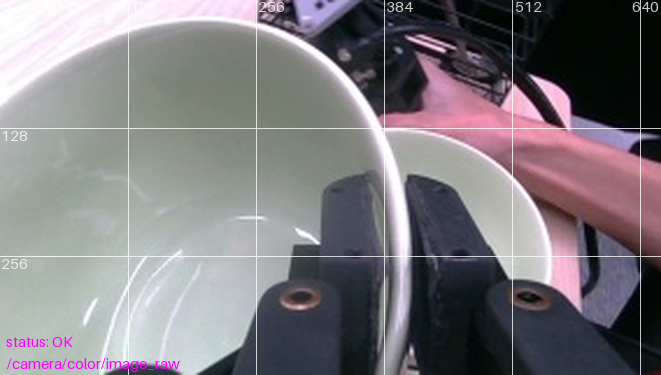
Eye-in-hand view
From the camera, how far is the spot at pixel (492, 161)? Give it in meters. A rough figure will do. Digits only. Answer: 0.26
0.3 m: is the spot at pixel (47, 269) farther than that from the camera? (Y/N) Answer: N
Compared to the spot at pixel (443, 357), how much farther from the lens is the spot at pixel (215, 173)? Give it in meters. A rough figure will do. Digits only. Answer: 0.11
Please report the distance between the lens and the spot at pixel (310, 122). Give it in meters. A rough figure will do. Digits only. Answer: 0.15
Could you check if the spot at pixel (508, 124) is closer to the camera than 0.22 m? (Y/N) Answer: N
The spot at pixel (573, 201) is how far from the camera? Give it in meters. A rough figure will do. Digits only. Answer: 0.37
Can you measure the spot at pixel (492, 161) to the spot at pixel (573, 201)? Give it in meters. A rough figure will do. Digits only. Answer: 0.14
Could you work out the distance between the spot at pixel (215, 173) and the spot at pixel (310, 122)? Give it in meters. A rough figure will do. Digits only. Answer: 0.05
